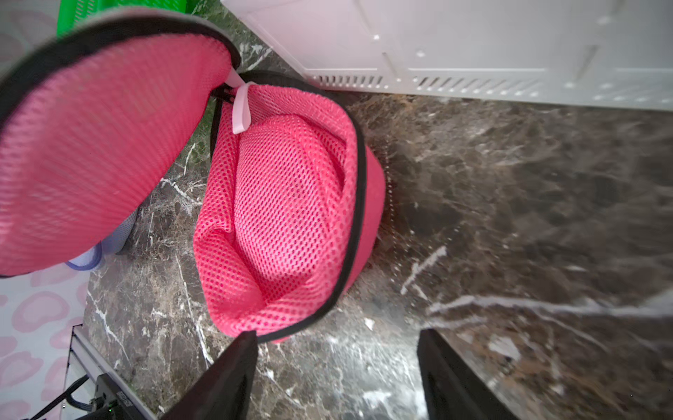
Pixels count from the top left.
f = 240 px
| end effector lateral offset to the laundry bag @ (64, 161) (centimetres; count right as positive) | -11.3 |
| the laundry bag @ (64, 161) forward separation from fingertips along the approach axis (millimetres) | 32 |
